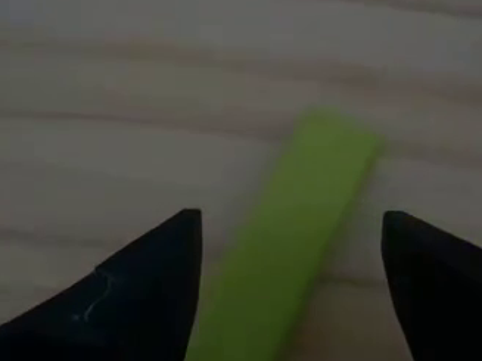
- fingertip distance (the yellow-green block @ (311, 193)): 1.9 centimeters
